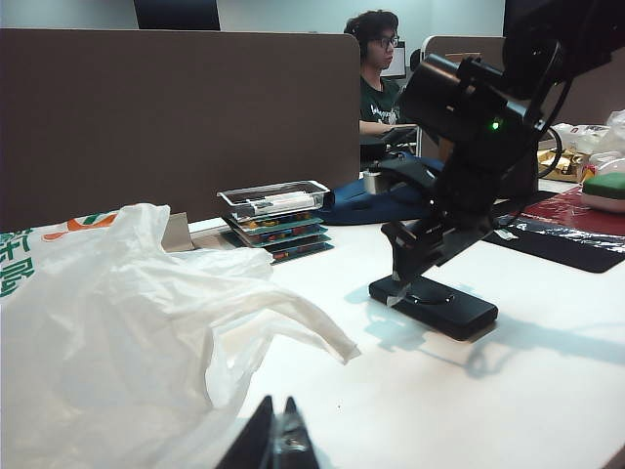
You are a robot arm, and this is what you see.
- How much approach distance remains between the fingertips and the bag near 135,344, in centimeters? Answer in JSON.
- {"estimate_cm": 12.5}
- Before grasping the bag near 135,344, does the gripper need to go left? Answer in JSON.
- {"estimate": true}
